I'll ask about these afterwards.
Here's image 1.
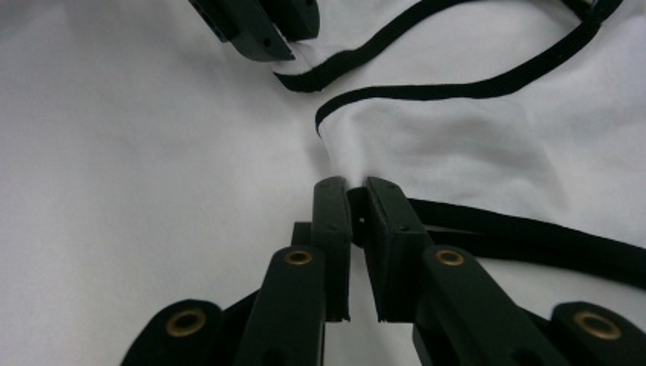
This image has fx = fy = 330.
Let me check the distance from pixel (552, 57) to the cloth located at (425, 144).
0.078 m.
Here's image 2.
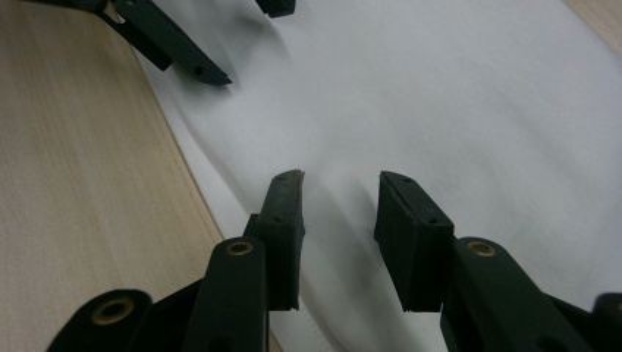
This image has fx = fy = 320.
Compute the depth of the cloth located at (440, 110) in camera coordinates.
0.139 m.
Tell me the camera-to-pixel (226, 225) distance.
0.112 m.
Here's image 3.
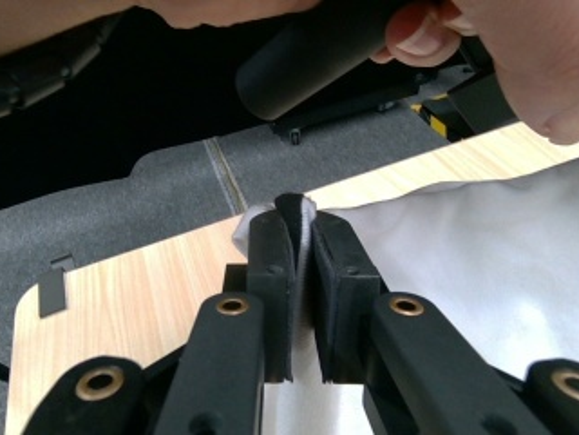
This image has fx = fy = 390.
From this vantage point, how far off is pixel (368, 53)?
0.138 m.
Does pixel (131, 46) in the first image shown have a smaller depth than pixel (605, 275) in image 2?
No.
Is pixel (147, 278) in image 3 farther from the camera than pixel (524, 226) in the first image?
Yes.
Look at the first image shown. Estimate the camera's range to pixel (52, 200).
0.130 m.
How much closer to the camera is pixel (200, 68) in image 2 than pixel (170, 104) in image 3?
1.067 m.
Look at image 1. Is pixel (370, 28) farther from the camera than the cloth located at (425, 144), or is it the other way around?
Pixel (370, 28).
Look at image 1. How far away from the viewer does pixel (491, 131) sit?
0.120 m.
